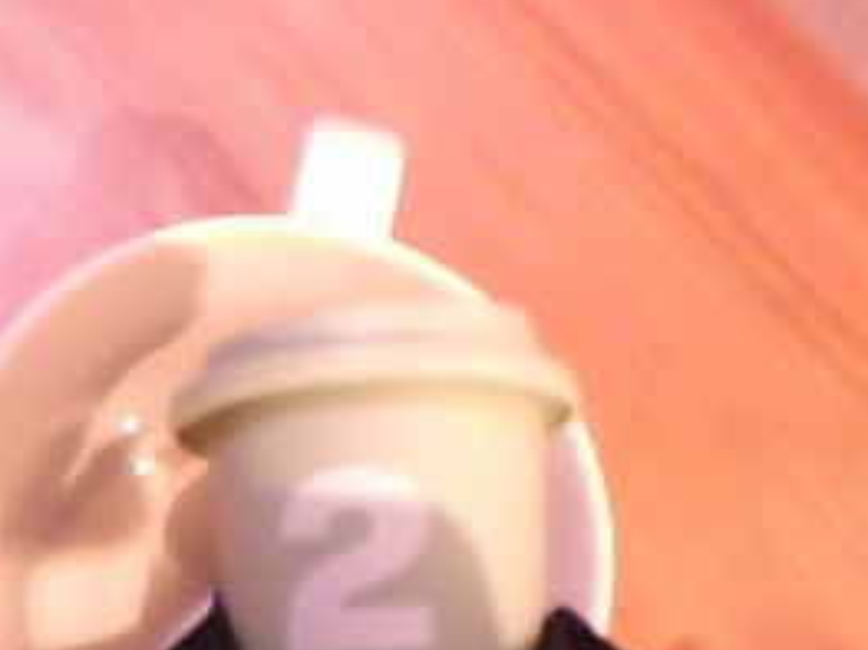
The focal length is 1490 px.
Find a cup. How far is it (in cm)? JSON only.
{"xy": [367, 440], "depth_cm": 11.6}
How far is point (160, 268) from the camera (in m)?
0.188
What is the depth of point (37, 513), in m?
0.210
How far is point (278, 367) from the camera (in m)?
0.117
